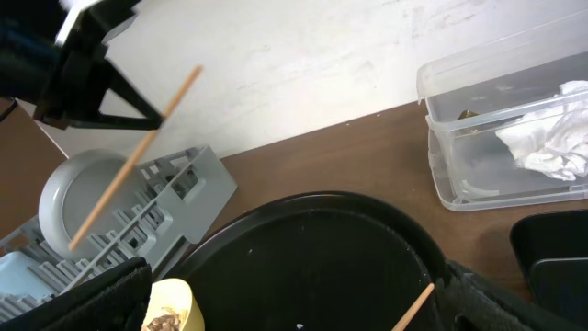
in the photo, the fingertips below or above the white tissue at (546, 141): below
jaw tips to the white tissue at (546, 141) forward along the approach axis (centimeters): 17.4
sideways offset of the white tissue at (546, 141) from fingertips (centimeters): 22.2 to the right
